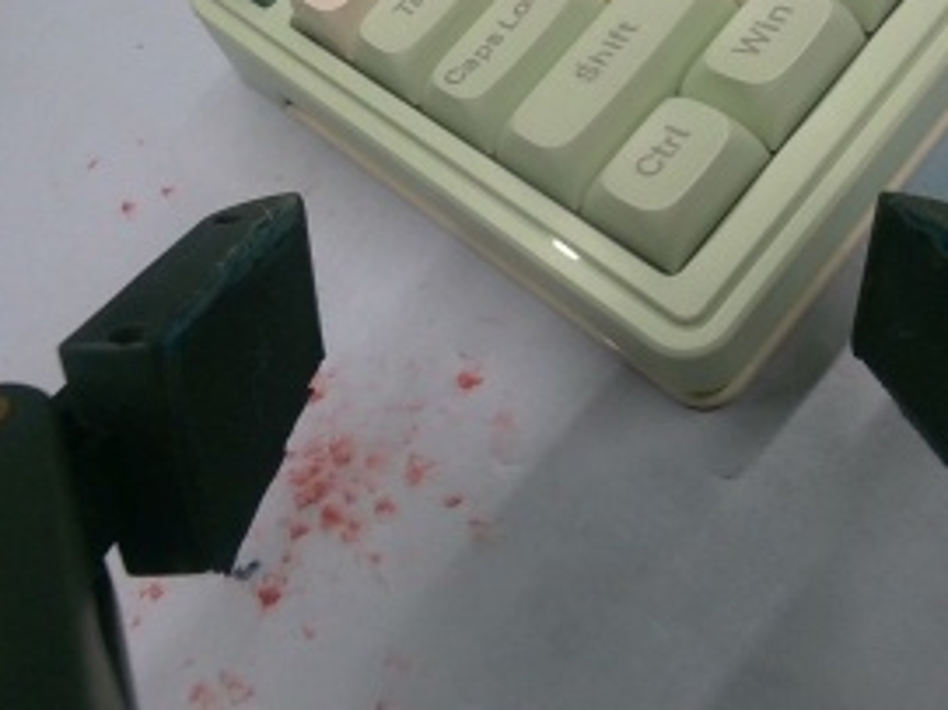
**Assuming grippers parked at each side edge of the image and the closer one picks things up, will the right gripper pick up the Ctrl key at (x=680, y=173)?**
yes

**Suppose a camera move to centre the keyboard at (x=638, y=61) is too small. Which side of centre will the keyboard at (x=638, y=61) still be on, left or right?**
right

